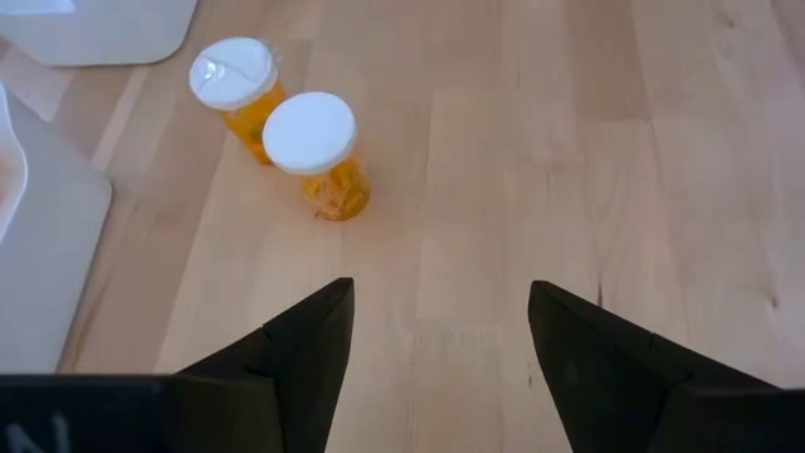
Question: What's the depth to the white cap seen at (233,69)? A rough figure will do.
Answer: Around 8 inches.

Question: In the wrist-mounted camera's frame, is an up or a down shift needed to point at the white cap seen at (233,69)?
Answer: Nudge it up.

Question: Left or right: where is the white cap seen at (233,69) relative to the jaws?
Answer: Left for the white cap seen at (233,69).

